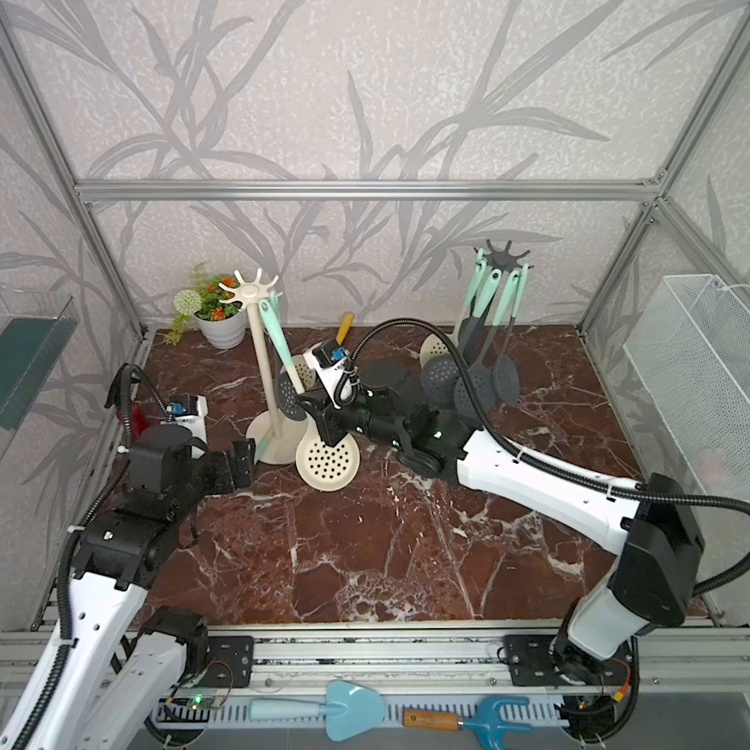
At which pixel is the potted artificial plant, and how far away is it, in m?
(220, 324), 1.090 m
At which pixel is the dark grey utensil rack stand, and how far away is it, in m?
(511, 261), 0.775 m
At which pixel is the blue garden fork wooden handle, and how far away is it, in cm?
(487, 727), 68.3 cm
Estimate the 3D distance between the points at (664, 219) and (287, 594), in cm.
103.7
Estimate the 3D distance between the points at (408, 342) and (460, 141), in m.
0.48
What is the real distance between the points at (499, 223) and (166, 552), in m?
0.93
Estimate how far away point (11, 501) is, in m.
0.81
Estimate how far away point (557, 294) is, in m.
1.20
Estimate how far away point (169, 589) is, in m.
0.82
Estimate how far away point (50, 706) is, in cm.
40.2
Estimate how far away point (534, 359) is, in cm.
116.7
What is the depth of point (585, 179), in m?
0.96
